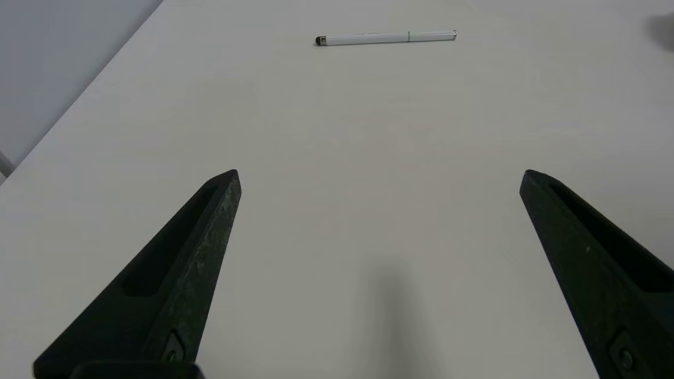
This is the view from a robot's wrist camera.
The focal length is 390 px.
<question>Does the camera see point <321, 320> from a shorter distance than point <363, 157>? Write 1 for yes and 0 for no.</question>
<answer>1</answer>
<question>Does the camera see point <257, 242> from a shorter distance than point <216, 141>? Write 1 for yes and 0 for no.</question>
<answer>1</answer>
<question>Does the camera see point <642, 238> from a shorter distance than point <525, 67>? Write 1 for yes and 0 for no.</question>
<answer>1</answer>
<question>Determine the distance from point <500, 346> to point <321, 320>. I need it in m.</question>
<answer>0.084 m</answer>
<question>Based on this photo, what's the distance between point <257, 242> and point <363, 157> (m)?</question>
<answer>0.094 m</answer>
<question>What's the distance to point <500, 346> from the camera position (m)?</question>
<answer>0.172 m</answer>
